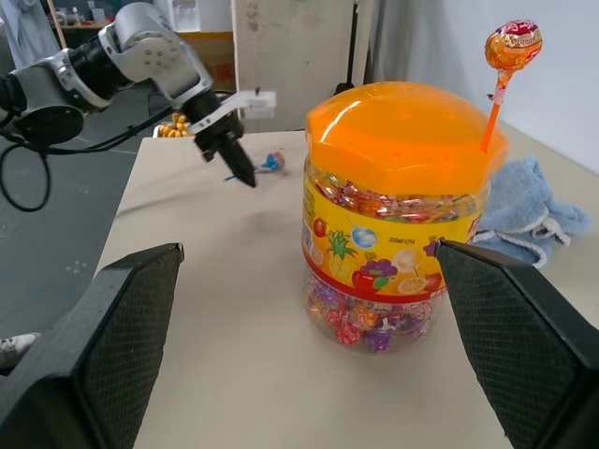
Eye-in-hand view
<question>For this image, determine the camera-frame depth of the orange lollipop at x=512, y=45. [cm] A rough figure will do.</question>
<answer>Somewhere near 19 centimeters.</answer>
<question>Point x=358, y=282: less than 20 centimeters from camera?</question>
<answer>No</answer>
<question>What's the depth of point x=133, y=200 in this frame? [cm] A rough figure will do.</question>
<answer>Point x=133, y=200 sits about 52 centimeters away.</answer>
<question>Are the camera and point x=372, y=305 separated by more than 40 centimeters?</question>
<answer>No</answer>
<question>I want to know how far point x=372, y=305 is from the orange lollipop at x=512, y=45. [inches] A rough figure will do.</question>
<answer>Roughly 7 inches.</answer>
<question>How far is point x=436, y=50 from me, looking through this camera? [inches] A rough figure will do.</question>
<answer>The depth is 40 inches.</answer>
